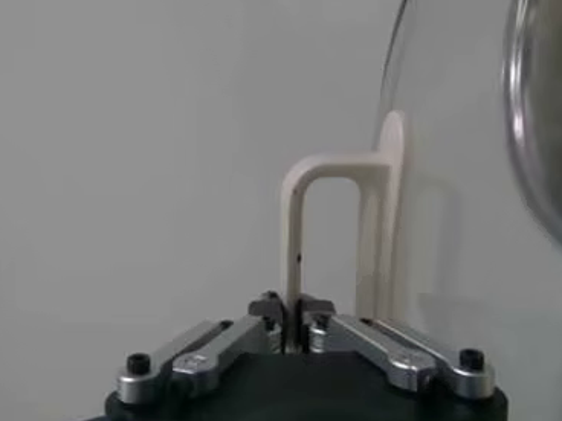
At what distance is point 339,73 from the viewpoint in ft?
1.702

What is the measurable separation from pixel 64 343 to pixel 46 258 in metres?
0.107

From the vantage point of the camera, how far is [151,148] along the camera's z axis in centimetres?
53.8

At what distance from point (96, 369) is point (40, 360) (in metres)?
0.069

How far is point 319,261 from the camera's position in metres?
0.559

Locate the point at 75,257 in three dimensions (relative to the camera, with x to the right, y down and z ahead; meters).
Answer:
(-0.235, 0.053, 0.567)

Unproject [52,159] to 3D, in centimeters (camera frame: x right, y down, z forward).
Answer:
(-25.2, -5.6, 54.0)

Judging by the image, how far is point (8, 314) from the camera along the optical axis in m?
0.582

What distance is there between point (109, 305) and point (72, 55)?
11.15 inches

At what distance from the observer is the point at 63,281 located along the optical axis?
573 millimetres

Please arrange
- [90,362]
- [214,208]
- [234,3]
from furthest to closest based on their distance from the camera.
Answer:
[90,362], [214,208], [234,3]

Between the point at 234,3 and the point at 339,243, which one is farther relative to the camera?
the point at 339,243

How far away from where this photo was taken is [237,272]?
1.874 feet

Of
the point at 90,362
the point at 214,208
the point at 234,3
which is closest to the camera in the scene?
the point at 234,3

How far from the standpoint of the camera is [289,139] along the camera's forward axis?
53.6 centimetres

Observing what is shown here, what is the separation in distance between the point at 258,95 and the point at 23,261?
1.081 ft

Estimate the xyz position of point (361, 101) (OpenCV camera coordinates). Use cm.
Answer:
(8.3, -11.5, 52.6)

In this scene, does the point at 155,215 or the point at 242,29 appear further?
the point at 155,215

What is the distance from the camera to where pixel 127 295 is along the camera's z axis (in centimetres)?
57.8

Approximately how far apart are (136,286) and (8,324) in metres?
0.164

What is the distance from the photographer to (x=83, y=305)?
0.581 meters

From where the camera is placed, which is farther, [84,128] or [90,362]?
[90,362]

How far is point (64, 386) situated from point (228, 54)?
43.9 centimetres
